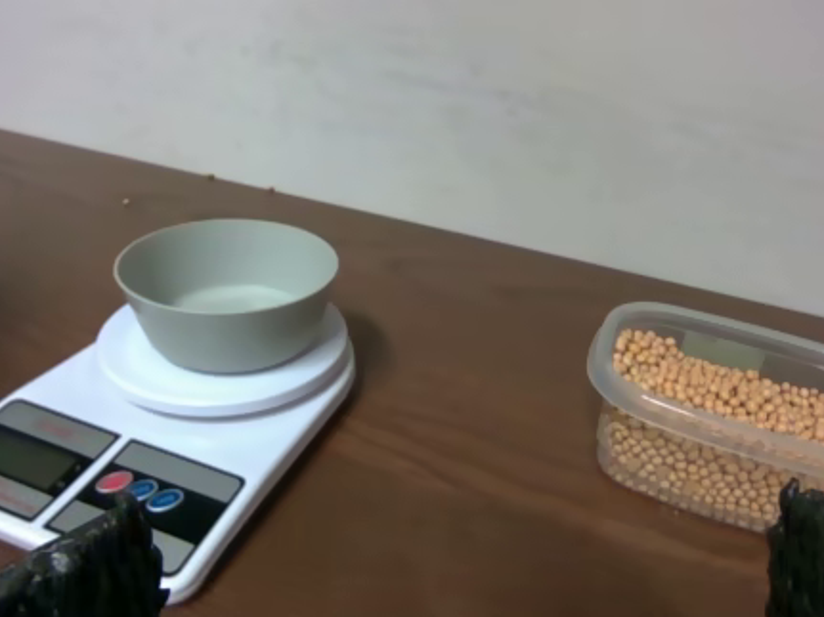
1. The bowl seen at (222, 279) remains still. In the picture, must the white scale seen at (159, 430) travel down or up to get to it?
up
2. After a forward step of 100 mm, would the gripper's fingertips sit short of the white scale seen at (159, 430)?
yes
3. From the bowl seen at (222, 279), is the gripper toward the right or left edge of the image?
right
4. Determine whether the white scale seen at (159, 430) lies to the left or right of the gripper fingers in image coordinates.
left
